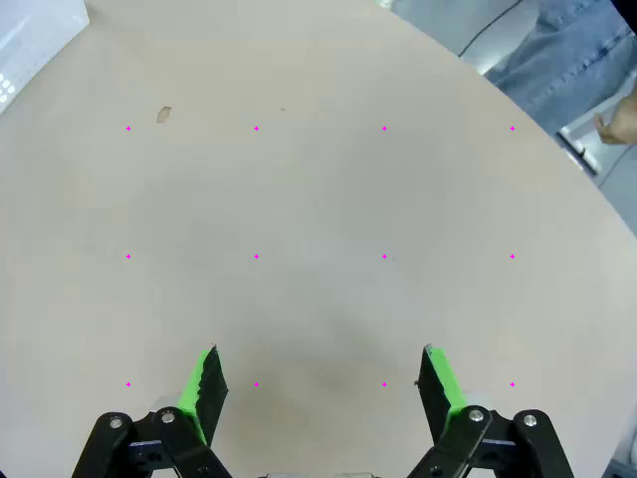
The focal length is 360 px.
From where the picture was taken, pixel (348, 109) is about 28.3 cm away.
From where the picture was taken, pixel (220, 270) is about 24.6 cm away.
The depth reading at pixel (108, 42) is 26.3 cm.
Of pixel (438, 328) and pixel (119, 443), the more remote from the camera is pixel (438, 328).
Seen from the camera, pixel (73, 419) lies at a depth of 20.9 cm.
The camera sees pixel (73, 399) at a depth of 21.2 cm.
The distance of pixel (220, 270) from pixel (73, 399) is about 15.7 cm.
